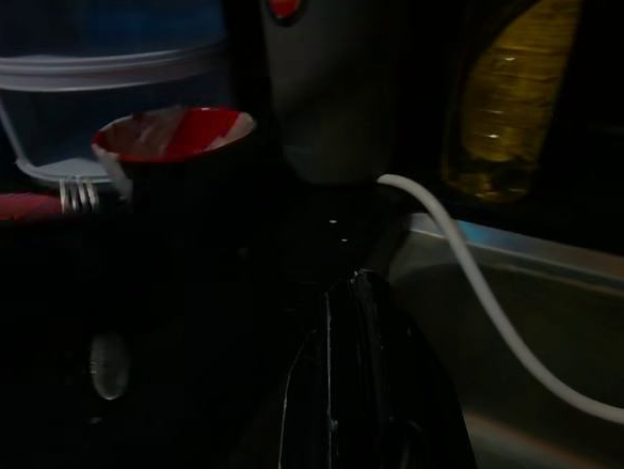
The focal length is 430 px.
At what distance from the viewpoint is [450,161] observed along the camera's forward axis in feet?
1.296

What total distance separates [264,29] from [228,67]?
93 mm

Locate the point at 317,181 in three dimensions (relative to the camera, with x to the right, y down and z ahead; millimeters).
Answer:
(5, -50, 395)

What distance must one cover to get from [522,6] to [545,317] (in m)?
0.242

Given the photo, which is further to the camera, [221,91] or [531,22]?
[221,91]

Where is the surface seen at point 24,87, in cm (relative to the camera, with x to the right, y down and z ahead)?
(-23.7, -12.1, 35.6)

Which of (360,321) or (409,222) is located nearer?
(360,321)

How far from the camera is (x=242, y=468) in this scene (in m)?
0.201

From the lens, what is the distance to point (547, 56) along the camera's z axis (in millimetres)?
317

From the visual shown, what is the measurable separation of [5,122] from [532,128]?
0.465 meters

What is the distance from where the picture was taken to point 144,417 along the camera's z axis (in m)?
0.204

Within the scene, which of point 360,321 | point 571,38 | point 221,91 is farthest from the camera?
point 221,91

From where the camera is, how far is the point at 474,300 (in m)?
0.354

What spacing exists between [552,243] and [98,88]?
0.390 meters

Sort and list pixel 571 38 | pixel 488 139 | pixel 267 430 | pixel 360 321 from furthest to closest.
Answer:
pixel 488 139 → pixel 571 38 → pixel 267 430 → pixel 360 321

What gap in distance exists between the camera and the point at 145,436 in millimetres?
196

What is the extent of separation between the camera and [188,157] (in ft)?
0.984

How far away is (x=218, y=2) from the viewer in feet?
1.481

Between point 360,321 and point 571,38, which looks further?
point 571,38

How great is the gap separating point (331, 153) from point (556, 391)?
26.0 cm

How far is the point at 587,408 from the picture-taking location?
320 mm

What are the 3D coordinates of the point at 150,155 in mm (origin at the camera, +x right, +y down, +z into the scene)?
(-145, -72, 388)

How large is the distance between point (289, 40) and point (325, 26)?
0.033 m
